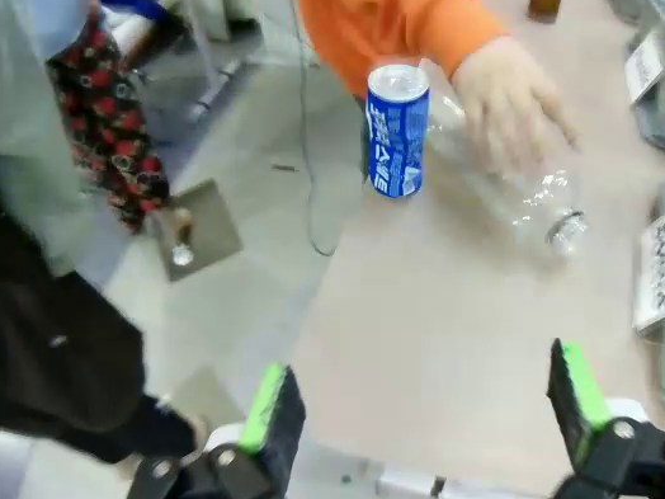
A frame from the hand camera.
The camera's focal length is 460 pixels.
1. Please work out how wide the blue can is. [centimetres] Round it.
about 6 centimeters
